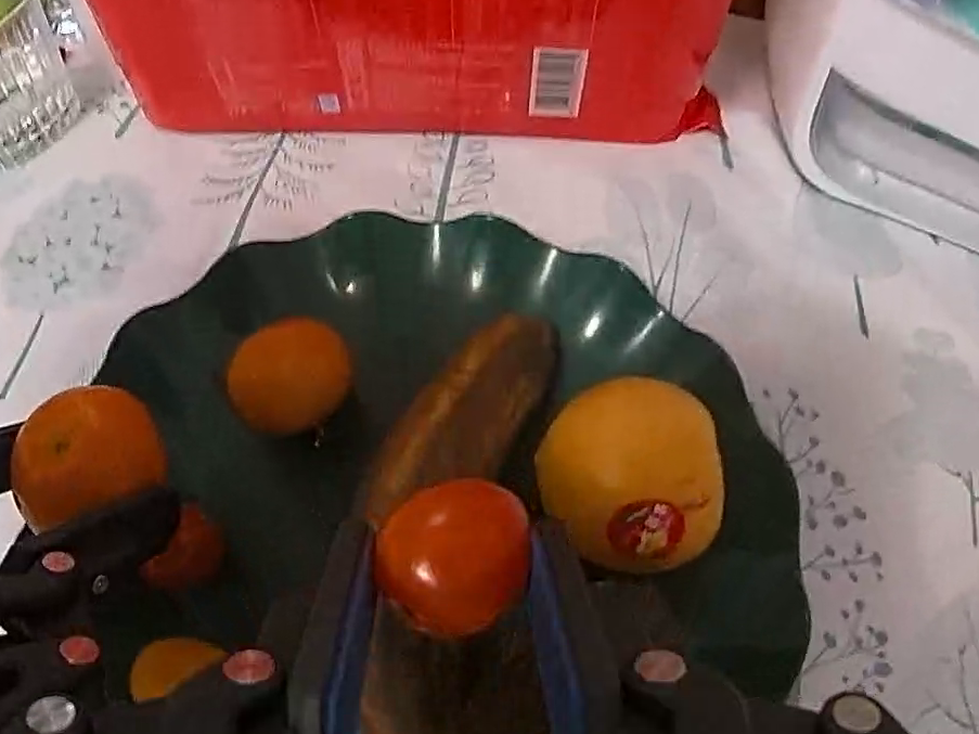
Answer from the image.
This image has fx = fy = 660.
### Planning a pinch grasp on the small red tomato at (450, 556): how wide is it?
About 2.7 centimetres

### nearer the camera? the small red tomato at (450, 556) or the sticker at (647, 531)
The small red tomato

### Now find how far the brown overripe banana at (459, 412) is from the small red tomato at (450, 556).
About 7.8 centimetres

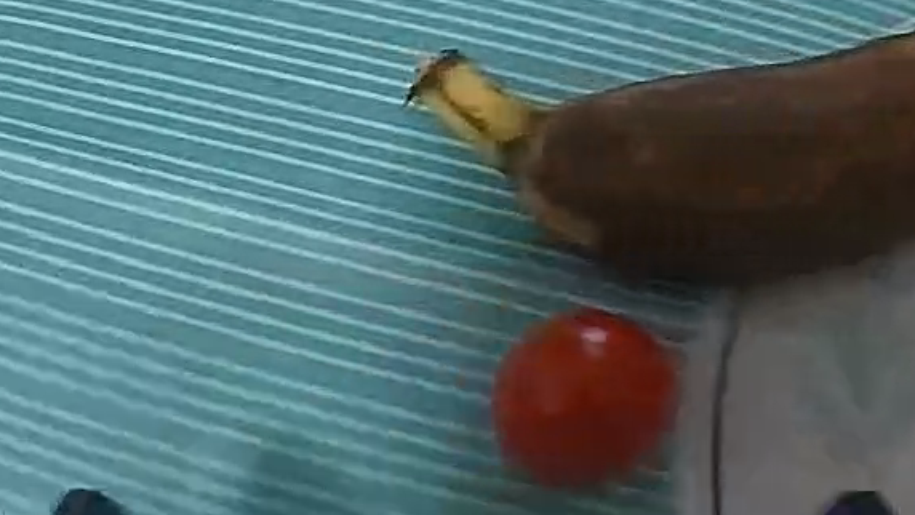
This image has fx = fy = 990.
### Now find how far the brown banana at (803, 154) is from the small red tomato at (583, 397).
About 5.1 centimetres

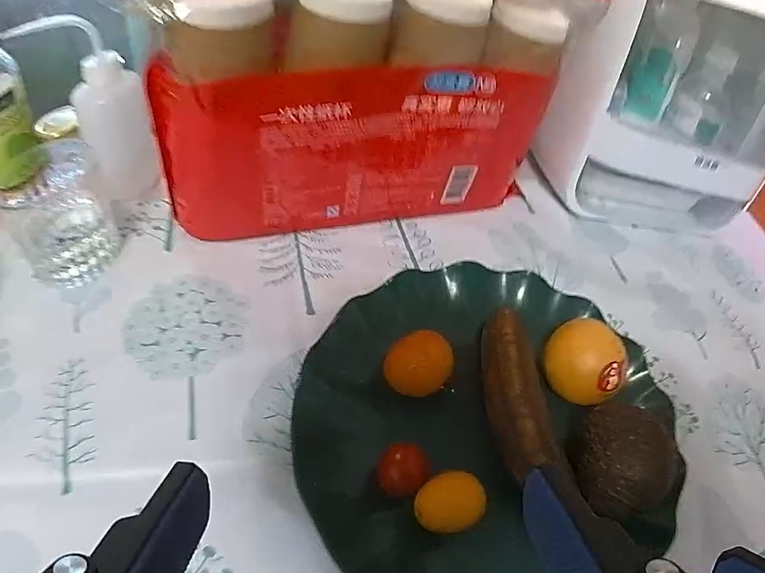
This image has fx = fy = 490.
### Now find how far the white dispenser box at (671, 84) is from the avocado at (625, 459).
About 33.9 centimetres

